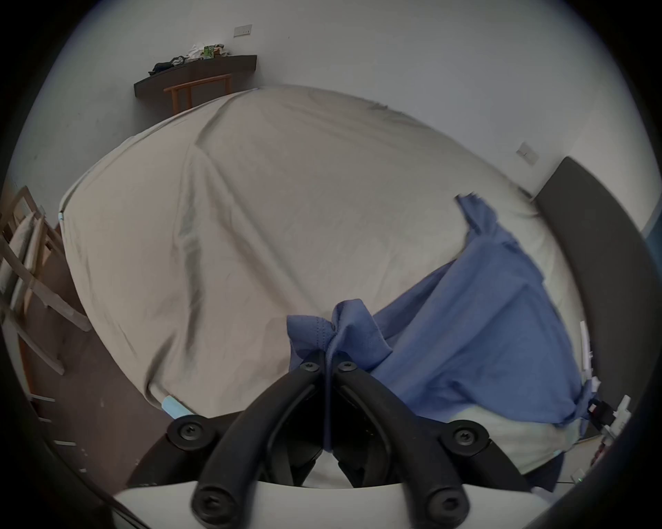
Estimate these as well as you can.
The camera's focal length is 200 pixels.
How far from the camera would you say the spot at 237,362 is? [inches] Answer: 5.8
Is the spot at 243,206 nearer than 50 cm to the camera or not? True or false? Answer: True
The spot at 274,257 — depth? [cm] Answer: 21.1
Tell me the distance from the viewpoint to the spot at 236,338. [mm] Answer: 158
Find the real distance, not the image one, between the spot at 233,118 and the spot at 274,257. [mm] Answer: 548
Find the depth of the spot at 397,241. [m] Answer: 0.264
